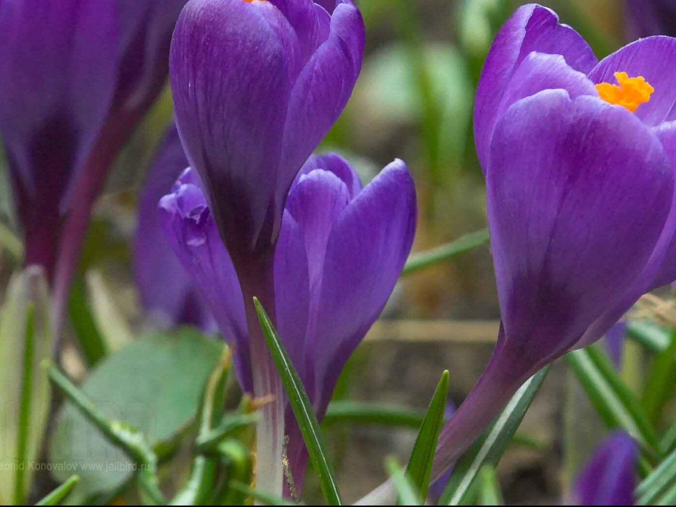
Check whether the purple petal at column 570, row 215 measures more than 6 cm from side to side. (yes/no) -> no
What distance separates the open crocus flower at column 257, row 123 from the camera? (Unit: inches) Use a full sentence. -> Along the camera's viewing axis, the open crocus flower at column 257, row 123 is 11.3 in out.
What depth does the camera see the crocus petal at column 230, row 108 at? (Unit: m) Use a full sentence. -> Along the camera's viewing axis, the crocus petal at column 230, row 108 is 0.287 m out.
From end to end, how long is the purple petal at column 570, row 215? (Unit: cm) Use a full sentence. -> Taking its longest dimension, the purple petal at column 570, row 215 measures about 4.2 cm.
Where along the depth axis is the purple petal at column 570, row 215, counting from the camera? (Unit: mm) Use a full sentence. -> The purple petal at column 570, row 215 appears at a camera distance of 277 mm.
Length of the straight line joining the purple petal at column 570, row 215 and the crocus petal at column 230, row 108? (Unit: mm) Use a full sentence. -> The Euclidean distance from the purple petal at column 570, row 215 to the crocus petal at column 230, row 108 measures 58 mm.
